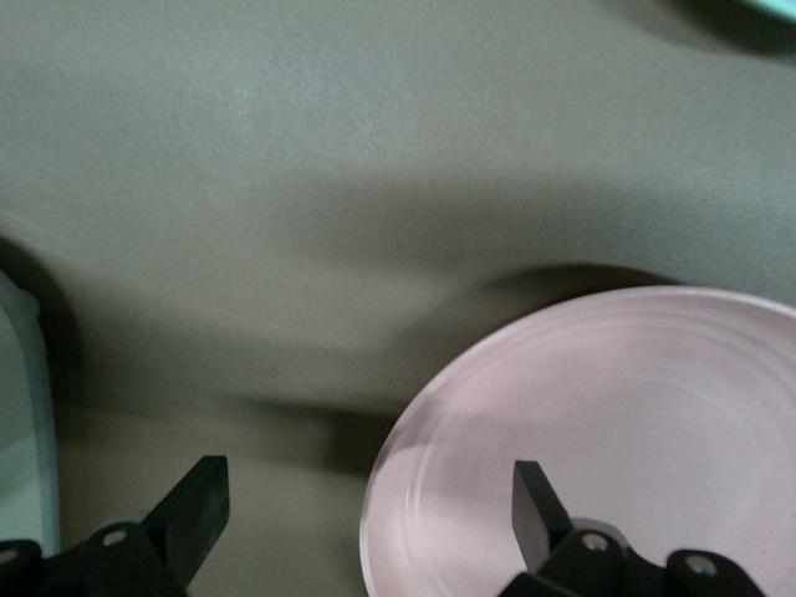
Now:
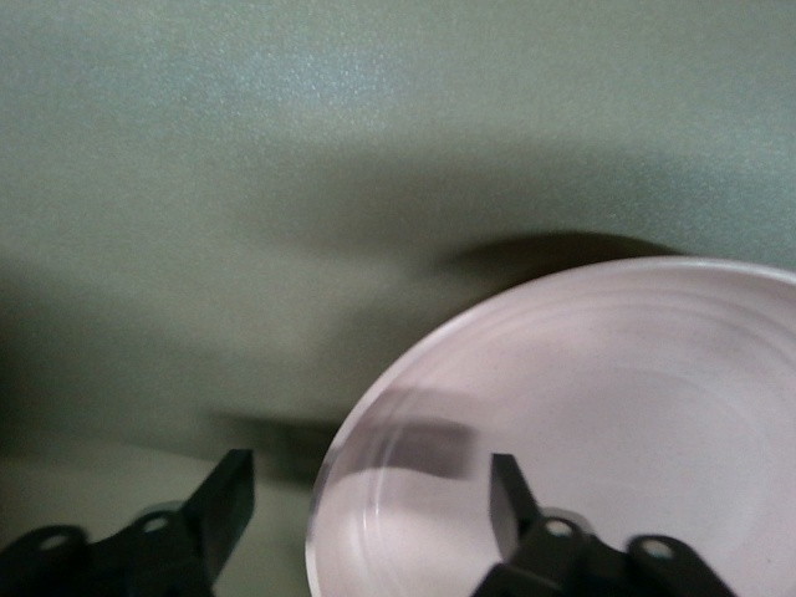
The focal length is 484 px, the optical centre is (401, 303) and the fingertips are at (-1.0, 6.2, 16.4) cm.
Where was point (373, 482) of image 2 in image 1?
[415, 480]
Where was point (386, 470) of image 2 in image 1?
[426, 469]
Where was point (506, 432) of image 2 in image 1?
[531, 434]
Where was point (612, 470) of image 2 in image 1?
[621, 469]
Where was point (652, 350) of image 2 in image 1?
[654, 363]
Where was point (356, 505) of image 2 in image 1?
[400, 502]
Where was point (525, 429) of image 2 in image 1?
[547, 432]
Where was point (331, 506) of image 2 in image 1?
[380, 501]
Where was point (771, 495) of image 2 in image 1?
[762, 492]
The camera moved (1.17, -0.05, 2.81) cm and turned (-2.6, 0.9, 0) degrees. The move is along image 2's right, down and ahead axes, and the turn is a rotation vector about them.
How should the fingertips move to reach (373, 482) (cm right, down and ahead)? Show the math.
In image 1: (415, 480)
Lens distortion: small
Without the rotation = (415, 480) rotated by (2.6, -0.9, 0) degrees = (407, 455)
Parallax in x = 407 - 373 = 34 px
Pixels from centre = 407 - 401 = 6 px
Depth = (focal length * move right - pixels from centre * move ahead) / parallax = (484 * 1.17 - 6 * 2.81) / 34 = (566.28 - 16.86) / 34 = 549.42 / 34 = 16.2 cm
Right of the camera = (x - centre x) * depth / focal length = (373 - 401) * 16.2 / 484 = -0.9 cm
Down from the camera = (y - centre y) * depth / focal length = (482 - 303) * 16.2 / 484 = 6.0 cm
From the fingertips = (right, down, depth) - fingertips = (-0.9, 6.0, 16.2) - (-1.0, 6.2, 16.4) = (0.1, -0.2, -0.2) cm
Between the fingers? yes
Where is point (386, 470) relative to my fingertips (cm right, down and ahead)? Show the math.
In image 1: (426, 469)
Lens distortion: small
Without the rotation = (426, 469) rotated by (2.6, -0.9, 0) degrees = (418, 445)
Parallax in x = 418 - 386 = 32 px
Pixels from centre = 418 - 401 = 17 px
Depth = (focal length * move right - pixels from centre * move ahead) / parallax = (484 * 1.17 - 17 * 2.81) / 32 = (566.28 - 47.77) / 32 = 518.51 / 32 = 16.2 cm
Right of the camera = (x - centre x) * depth / focal length = (386 - 401) * 16.2 / 484 = -0.5 cm
Down from the camera = (y - centre y) * depth / focal length = (470 - 303) * 16.2 / 484 = 5.6 cm
From the fingertips = (right, down, depth) - fingertips = (-0.5, 5.6, 16.2) - (-1.0, 6.2, 16.4) = (0.5, -0.6, -0.2) cm
Between the fingers? yes
